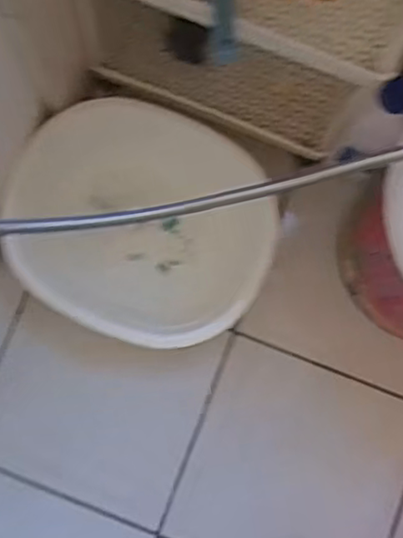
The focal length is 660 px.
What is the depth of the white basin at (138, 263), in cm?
95.3
